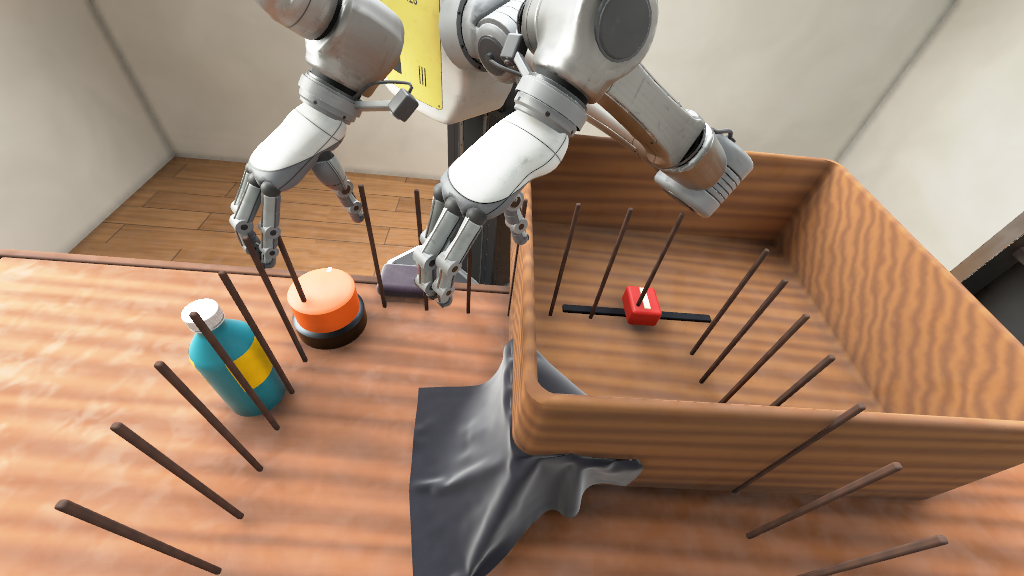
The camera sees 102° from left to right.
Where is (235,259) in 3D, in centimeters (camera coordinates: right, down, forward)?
(-120.3, -12.4, 180.4)

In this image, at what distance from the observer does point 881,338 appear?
635 mm

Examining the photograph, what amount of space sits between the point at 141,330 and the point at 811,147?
277.1 centimetres

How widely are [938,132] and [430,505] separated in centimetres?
244.0

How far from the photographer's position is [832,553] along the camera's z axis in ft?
1.642

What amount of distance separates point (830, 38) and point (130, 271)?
255.6 centimetres

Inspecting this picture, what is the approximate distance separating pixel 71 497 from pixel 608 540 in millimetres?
611

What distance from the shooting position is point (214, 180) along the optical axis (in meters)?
2.165

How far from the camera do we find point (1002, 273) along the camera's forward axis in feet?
3.210

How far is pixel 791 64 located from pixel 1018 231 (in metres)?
1.353

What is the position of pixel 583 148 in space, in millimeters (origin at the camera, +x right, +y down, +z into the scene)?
(127, -247, 735)

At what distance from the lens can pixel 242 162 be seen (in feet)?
7.538

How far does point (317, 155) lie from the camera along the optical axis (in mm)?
442

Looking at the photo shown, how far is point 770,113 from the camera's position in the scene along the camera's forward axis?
2.062 meters

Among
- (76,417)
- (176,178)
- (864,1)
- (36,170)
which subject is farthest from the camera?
(176,178)

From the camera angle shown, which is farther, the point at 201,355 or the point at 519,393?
the point at 201,355

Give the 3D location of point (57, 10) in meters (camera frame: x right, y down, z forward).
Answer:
(-1.786, -1.090, 1.629)

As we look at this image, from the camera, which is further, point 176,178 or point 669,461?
point 176,178

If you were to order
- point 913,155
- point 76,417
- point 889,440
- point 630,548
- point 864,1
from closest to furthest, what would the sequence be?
1. point 889,440
2. point 630,548
3. point 76,417
4. point 864,1
5. point 913,155

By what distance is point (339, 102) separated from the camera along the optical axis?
0.430 meters

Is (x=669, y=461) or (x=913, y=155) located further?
(x=913, y=155)

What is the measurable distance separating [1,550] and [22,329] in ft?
1.074

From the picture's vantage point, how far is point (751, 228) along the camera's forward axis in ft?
2.823
